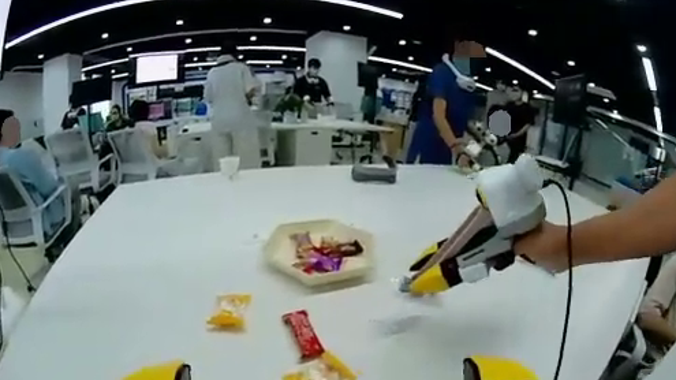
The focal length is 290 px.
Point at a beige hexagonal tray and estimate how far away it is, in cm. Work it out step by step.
Position in the image: (279, 248)
Endpoints: (266, 257), (373, 248)
Apparent span = sqrt((373 - 266)^2 + (257 - 248)^2) = 107 px
Real span ≈ 20.2 cm
Distance from the camera = focal length * real span / apparent span = 290 * 20.2 / 107 = 54.7 cm
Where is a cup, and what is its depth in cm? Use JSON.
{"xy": [230, 163], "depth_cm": 93.9}
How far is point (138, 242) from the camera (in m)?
0.555
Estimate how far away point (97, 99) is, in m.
2.519
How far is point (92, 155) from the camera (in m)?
1.710
